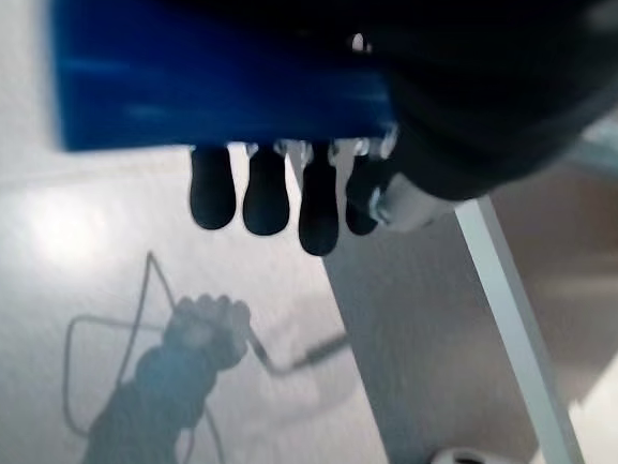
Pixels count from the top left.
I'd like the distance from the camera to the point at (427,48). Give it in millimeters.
57 mm.
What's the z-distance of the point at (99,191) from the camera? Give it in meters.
0.384 m.
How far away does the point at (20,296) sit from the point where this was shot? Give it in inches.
12.7 in.
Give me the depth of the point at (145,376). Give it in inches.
13.9 in.
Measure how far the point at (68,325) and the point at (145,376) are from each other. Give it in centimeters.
9.3 cm.
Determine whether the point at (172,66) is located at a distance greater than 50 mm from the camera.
Yes.
